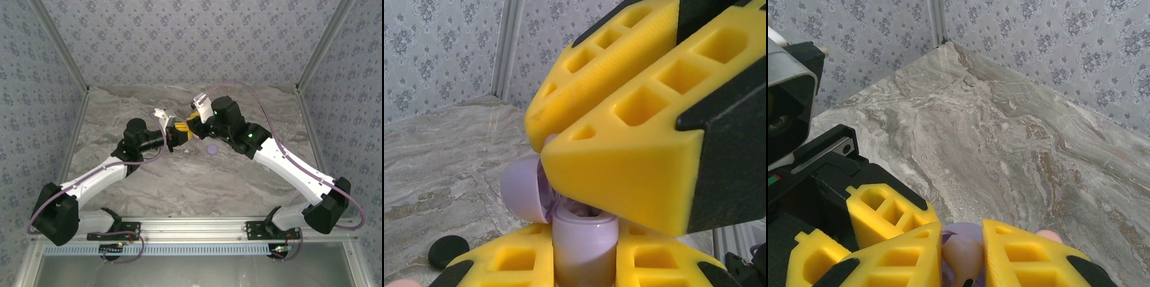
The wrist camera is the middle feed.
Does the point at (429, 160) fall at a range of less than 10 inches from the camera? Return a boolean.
false
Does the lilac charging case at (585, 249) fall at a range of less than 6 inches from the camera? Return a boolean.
true
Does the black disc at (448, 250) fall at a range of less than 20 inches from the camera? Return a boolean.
true
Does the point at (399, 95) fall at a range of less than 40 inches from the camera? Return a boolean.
true
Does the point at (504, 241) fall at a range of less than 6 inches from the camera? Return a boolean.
true
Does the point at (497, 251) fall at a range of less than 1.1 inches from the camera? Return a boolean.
false
